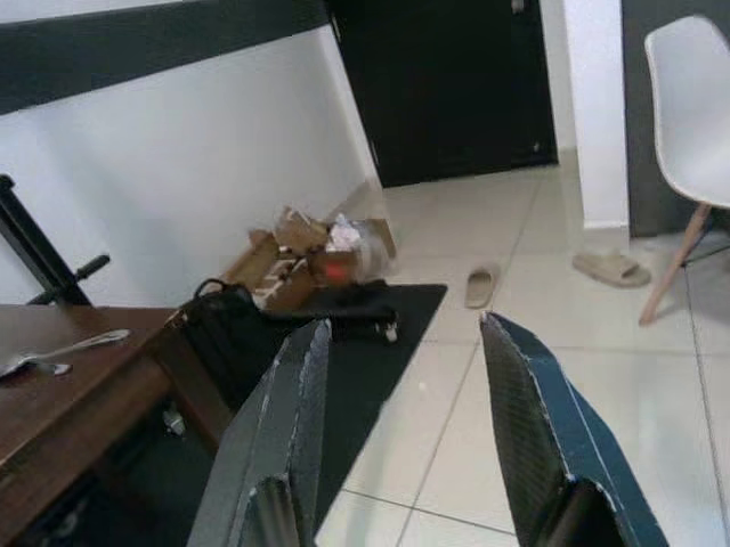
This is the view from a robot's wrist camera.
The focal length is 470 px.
Operator: Find the distance between the spot at 479,528 and the camera. A rough figure will do. Tell me briefly.
Robot: I'd say 82 cm.
Operator: I'd like the distance from the camera to the spot at 216,475. A rough figure will do. Tell me briefly.
Robot: Roughly 7 cm from the viewpoint.
Operator: Where along the depth axis is the spot at 65,275, counting from the camera? A rough figure will do. Tell me briefly.
Robot: It's roughly 109 cm from the lens.
